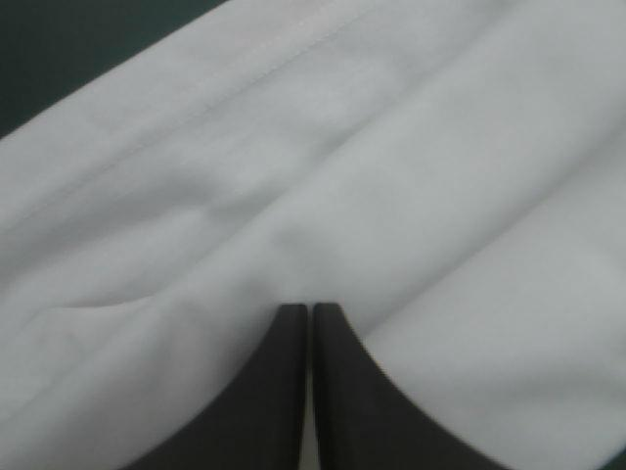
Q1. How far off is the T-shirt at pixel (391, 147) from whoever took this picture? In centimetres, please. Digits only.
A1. 13.7

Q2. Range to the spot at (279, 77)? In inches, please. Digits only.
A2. 5.3

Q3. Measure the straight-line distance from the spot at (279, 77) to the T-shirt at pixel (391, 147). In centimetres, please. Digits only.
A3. 3.7

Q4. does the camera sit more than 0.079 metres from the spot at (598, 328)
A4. yes

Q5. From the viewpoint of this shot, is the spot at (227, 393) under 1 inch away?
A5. no

